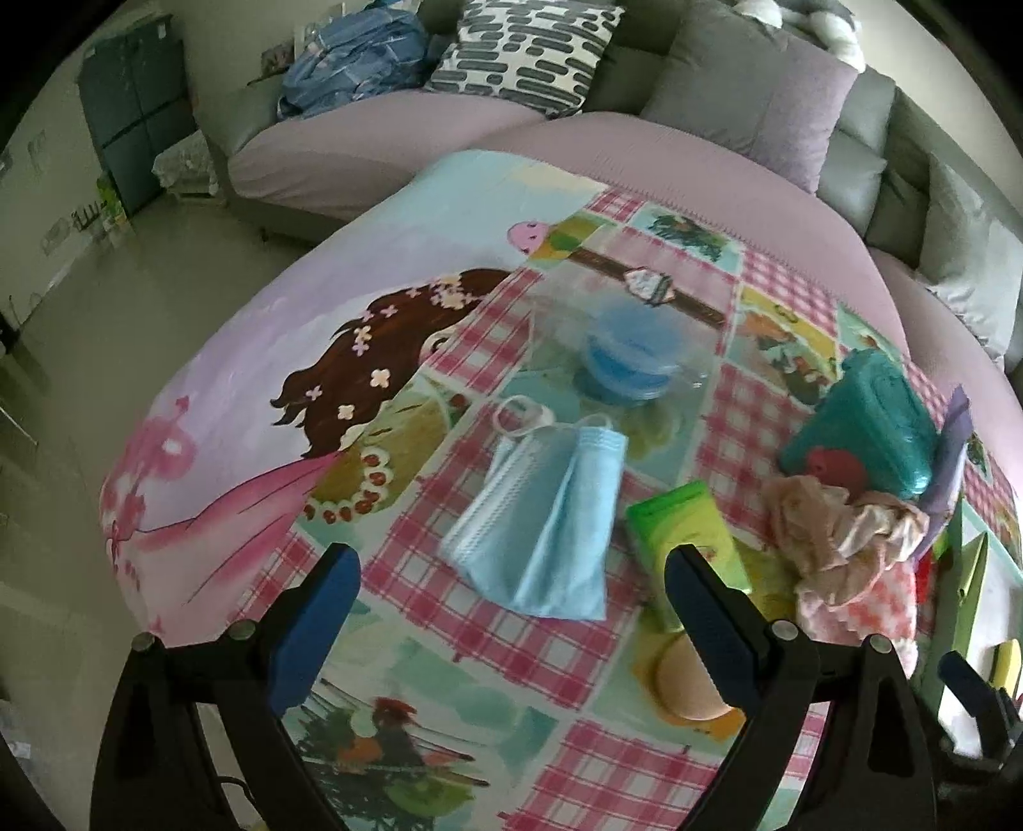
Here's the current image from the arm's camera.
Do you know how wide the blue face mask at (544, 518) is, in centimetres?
Around 6.5 cm, I'd say.

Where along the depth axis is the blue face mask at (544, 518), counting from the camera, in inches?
Somewhere near 6.5 in.

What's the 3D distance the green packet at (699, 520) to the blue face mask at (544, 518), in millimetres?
They're about 76 mm apart.

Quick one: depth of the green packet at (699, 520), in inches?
Depth: 6.6 in.

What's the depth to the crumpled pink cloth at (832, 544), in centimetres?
Looks like 14.1 cm.

